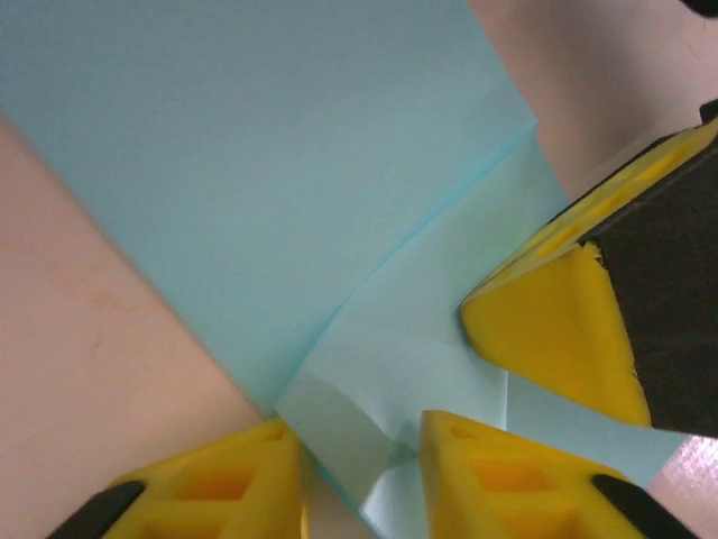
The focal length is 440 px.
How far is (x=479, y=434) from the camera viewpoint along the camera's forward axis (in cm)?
7.8

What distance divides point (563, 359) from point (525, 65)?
79mm

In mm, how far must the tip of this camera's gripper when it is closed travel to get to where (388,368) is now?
17

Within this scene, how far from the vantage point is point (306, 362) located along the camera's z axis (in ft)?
0.32

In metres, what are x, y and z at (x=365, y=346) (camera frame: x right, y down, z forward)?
(0.001, 0.018, 0.102)

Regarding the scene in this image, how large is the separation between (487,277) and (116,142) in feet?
0.29

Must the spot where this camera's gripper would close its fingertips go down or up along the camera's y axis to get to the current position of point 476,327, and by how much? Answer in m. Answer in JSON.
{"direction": "up", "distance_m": 0.021}

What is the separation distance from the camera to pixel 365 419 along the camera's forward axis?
102 mm

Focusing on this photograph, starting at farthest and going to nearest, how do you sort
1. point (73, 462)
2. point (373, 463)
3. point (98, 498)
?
point (373, 463) → point (73, 462) → point (98, 498)

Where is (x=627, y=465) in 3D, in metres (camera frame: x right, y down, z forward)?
(0.085, 0.062, 0.138)

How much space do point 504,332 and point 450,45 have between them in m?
0.07

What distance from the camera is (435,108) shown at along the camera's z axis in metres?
0.11

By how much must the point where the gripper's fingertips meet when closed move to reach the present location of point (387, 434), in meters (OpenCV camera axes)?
(0.005, 0.004, 0.011)

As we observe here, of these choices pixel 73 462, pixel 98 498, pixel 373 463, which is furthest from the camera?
pixel 373 463

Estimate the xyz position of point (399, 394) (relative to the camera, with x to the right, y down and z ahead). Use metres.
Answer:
(0.010, 0.030, 0.106)

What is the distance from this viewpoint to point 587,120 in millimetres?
126

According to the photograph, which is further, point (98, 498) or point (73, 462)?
point (73, 462)

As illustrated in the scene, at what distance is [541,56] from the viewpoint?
0.12 m

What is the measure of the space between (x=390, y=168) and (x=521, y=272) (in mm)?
37

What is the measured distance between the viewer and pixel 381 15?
10.0 centimetres

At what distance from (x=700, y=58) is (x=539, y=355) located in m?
0.13

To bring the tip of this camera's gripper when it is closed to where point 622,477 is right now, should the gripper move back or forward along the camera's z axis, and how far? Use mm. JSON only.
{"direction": "back", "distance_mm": 30}

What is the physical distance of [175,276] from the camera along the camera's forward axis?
86 millimetres

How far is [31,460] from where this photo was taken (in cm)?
7.8

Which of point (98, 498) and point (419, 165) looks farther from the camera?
point (419, 165)

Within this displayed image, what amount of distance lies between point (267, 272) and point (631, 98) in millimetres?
122

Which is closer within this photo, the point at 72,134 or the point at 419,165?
the point at 72,134
